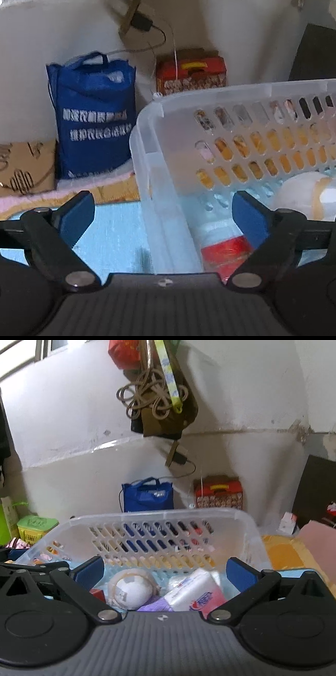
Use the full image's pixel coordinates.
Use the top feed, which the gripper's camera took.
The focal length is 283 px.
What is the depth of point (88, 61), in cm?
84.7
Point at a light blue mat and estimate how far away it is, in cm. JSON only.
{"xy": [117, 241], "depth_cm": 24.9}
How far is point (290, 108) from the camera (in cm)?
23.0
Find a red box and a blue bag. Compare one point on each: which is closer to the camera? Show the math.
Red box: pixel (191, 75), depth ≈ 98.7 cm
Blue bag: pixel (95, 117), depth ≈ 79.0 cm
Depths: 79.0 < 98.7
Closer to the camera: blue bag
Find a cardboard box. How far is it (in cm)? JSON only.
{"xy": [12, 170], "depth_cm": 80.0}
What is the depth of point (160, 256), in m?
0.099
